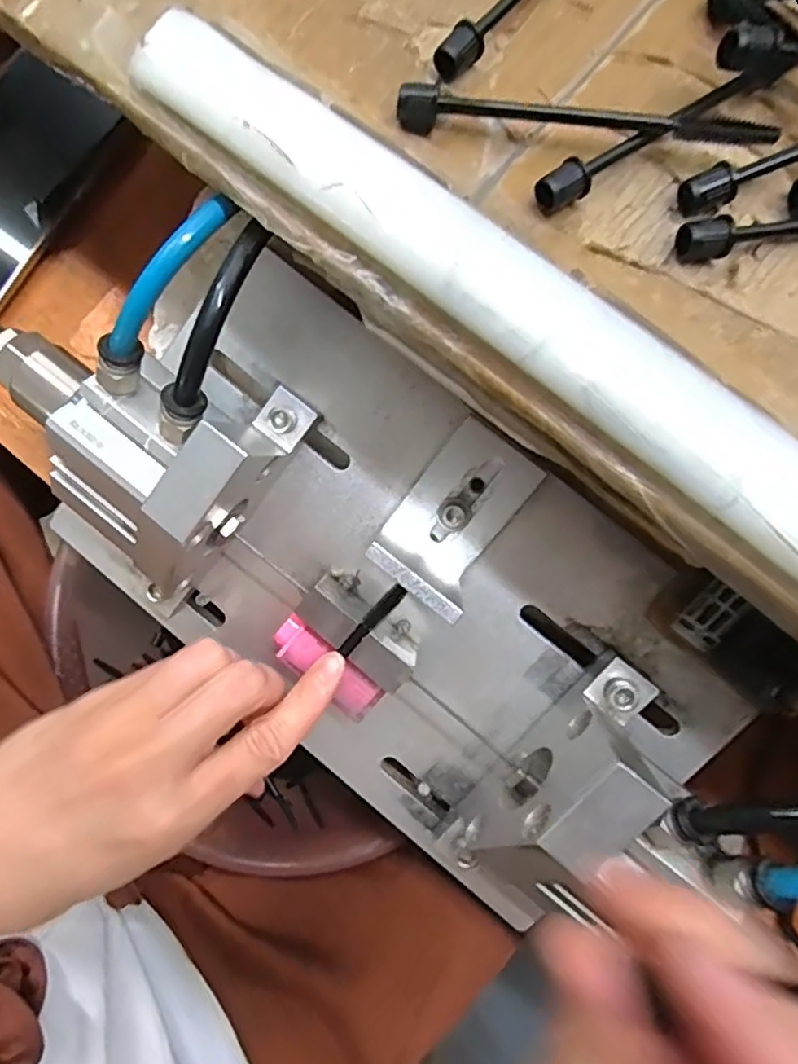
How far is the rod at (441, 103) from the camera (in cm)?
17.8
